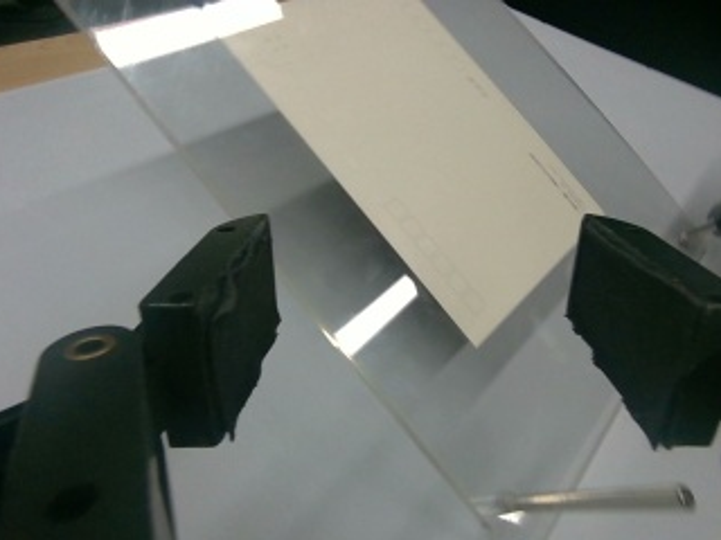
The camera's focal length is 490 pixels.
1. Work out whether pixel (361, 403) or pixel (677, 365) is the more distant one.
pixel (361, 403)
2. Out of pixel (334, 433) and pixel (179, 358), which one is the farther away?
pixel (334, 433)
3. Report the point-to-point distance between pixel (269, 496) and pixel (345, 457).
around 3.0 cm
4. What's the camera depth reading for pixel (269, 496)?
around 17.0 cm
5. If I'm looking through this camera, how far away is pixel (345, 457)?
around 18.2 cm
